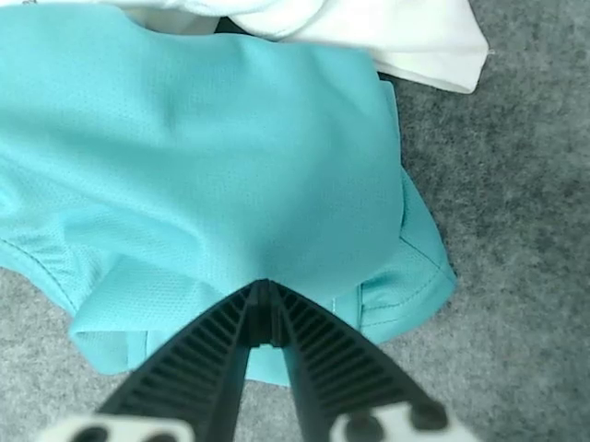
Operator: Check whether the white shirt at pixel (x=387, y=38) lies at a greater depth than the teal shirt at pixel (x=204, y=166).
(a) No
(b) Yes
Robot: b
